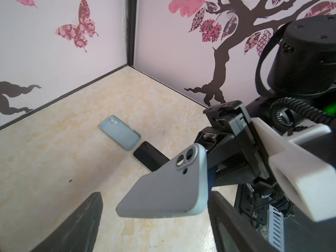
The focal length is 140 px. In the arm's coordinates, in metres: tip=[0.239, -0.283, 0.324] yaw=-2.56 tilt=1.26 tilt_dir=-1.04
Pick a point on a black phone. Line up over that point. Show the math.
Black phone: at (150, 156)
Going straight down, the gripper lands at: (134, 250)
Gap right in the image ≈ 0.030 m
Gap up in the image ≈ 0.221 m
Image right, in the arm's axes = (cos(yaw), sin(yaw)) = (cos(-2.56), sin(-2.56)) = (-0.836, -0.549)
Image up, in the arm's axes = (-sin(yaw), cos(yaw)) = (0.549, -0.836)
Move = gap right · image right + gap up · image up = 0.030 · (-0.836, -0.549) + 0.221 · (0.549, -0.836) = (0.096, -0.201) m
Goal = tip + move = (0.239, -0.283) + (0.096, -0.201) = (0.335, -0.484) m
Distance to move = √(0.096² + (-0.201)²) = 0.223 m
Lined up before moving (within 0.02 m)? 0.223 ≥ 0.02, so no
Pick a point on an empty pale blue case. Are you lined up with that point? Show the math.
Empty pale blue case: at (120, 132)
Going straight down, the gripper lands at: (134, 250)
Gap right in the image ≈ -0.080 m
Gap up in the image ≈ 0.304 m
Image right, in the arm's axes = (cos(yaw), sin(yaw)) = (cos(-2.56), sin(-2.56)) = (-0.836, -0.549)
Image up, in the arm's axes = (-sin(yaw), cos(yaw)) = (0.549, -0.836)
Move = gap right · image right + gap up · image up = -0.080 · (-0.836, -0.549) + 0.304 · (0.549, -0.836) = (0.234, -0.210) m
Goal = tip + move = (0.239, -0.283) + (0.234, -0.210) = (0.473, -0.493) m
Distance to move = √(0.234² + (-0.210)²) = 0.314 m
Lined up (within 0.02 m)? 0.314 ≥ 0.02, so no
